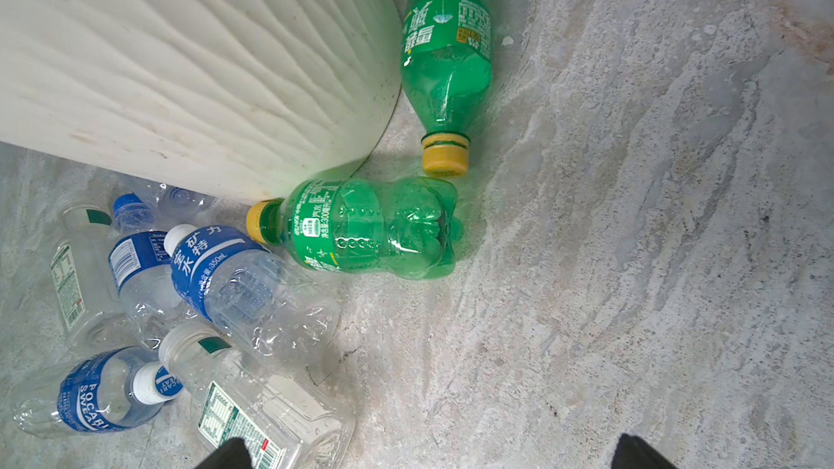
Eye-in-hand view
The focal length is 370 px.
If a box is put right beside the white cap @ [145, 390] on its left-hand side in the picture, is it horizontally closer to the yellow cap @ [446, 148] than the white cap @ [145, 390] is? -> No
If the camera were pointing due south, would the white cap @ [145, 390] be west or east of the green bottle @ [446, 50]? -> East
Viewing this photo on a small screen that starts at the top and scrolls down, which of the white cap @ [145, 390] or the yellow cap @ [446, 148] comes into view first? -> The yellow cap
